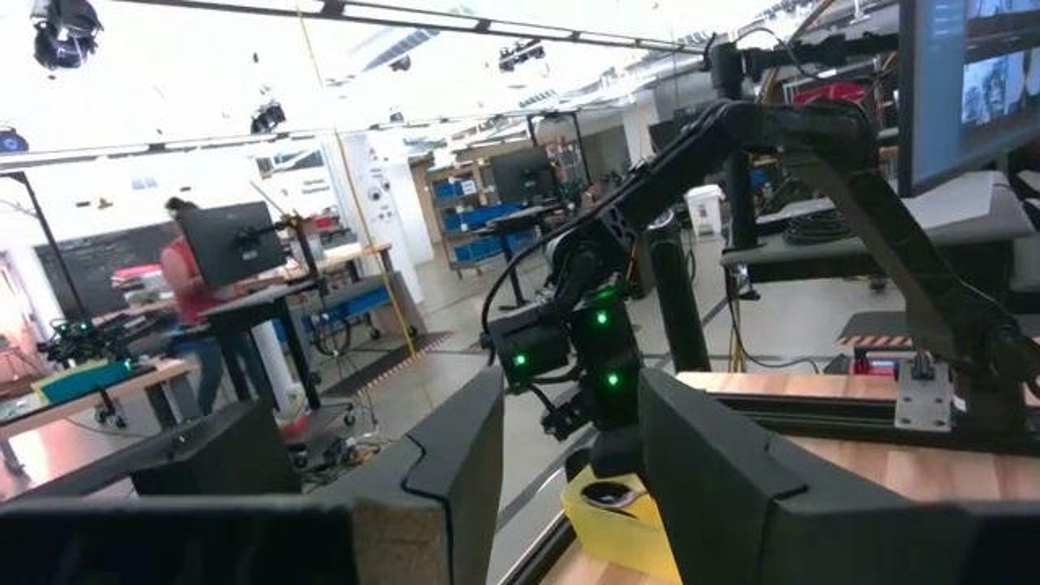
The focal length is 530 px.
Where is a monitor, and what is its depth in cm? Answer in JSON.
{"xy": [229, 233], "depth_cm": 292.6}
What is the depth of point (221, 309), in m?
2.93
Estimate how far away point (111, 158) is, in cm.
443.0
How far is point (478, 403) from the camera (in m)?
0.09
